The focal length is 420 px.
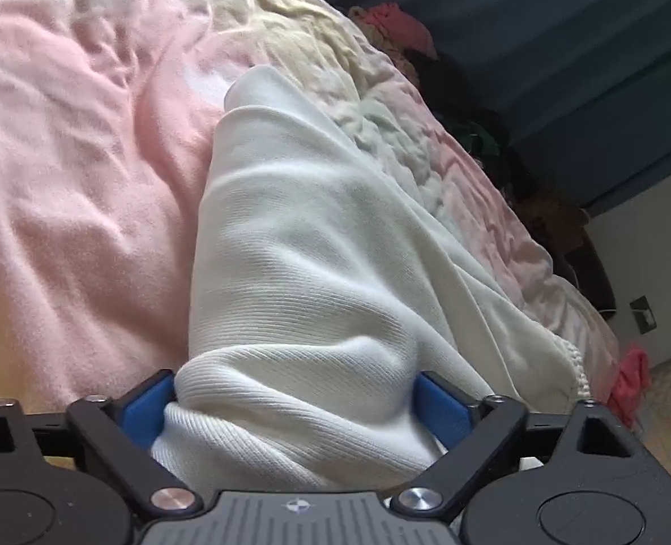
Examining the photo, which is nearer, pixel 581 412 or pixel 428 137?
pixel 581 412

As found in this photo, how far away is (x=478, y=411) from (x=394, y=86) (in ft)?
1.782

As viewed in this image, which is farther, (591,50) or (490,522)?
(591,50)

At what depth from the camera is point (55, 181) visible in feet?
0.492

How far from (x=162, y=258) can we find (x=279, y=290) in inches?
2.75

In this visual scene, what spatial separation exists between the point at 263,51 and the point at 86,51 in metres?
0.199

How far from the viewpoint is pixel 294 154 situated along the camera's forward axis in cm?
18.6

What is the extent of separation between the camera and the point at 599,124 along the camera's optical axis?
1.574 m

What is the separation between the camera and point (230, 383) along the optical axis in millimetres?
115

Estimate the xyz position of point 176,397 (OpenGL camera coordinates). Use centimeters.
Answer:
(-5.1, -4.1, -12.6)

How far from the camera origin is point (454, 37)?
1412mm

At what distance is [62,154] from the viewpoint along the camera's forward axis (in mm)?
157

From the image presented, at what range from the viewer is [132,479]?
0.063 m

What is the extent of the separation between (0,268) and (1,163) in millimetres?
47

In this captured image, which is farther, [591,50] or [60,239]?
[591,50]

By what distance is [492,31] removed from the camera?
4.492 feet

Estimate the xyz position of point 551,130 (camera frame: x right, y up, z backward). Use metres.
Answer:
(0.978, 0.630, -1.640)
